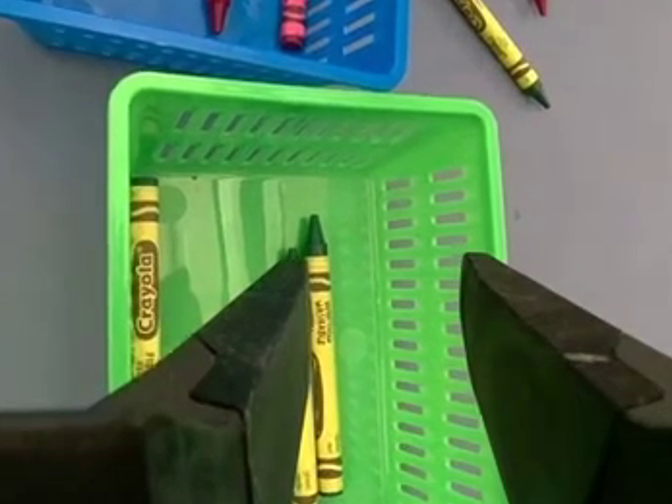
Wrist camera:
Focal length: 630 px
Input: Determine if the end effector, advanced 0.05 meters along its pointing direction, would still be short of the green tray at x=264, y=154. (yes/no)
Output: Yes.
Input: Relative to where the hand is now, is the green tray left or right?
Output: left
